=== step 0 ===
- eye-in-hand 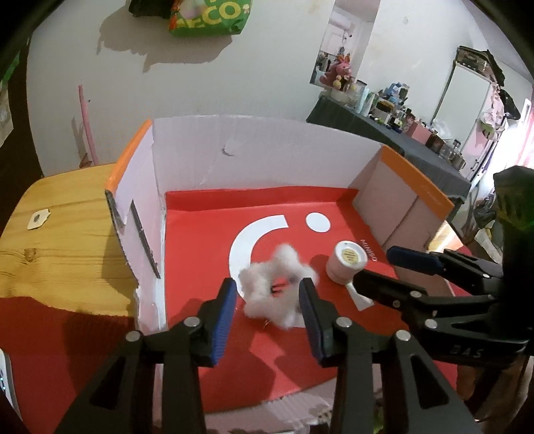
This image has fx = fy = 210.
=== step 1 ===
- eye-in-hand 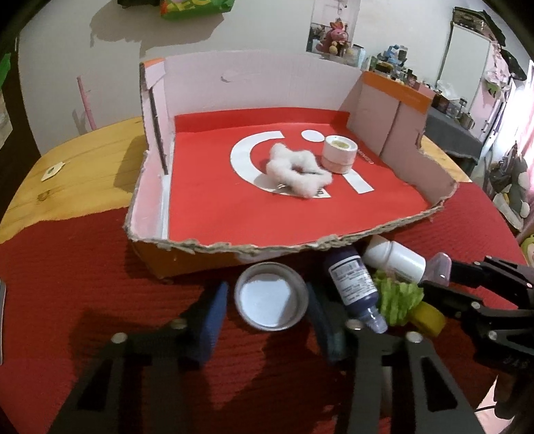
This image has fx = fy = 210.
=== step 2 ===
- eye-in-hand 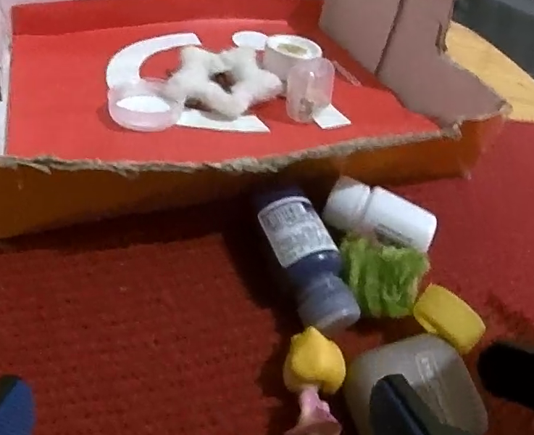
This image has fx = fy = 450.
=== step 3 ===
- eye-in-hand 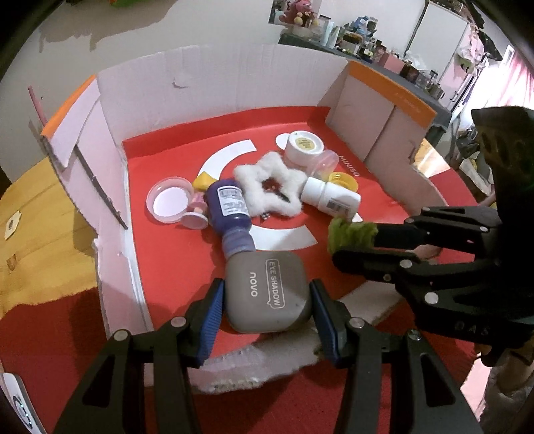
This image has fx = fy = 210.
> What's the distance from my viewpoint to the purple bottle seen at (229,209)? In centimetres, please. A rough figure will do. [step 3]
13 centimetres from the camera.
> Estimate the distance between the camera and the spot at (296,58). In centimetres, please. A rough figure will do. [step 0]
Somewhere near 79 centimetres.
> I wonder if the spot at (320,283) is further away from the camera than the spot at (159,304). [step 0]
Yes
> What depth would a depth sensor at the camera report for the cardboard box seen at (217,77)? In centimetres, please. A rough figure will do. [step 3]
Roughly 15 centimetres.
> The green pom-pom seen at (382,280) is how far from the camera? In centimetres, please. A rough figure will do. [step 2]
It's about 16 centimetres away.
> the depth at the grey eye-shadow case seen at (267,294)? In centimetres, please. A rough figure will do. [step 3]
I'd estimate 10 centimetres.
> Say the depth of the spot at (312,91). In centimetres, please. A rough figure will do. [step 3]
The camera is 20 centimetres from the spot at (312,91).
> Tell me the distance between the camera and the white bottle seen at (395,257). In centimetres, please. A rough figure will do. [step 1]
Looks like 12 centimetres.
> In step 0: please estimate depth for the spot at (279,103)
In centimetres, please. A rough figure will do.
It's 99 centimetres away.
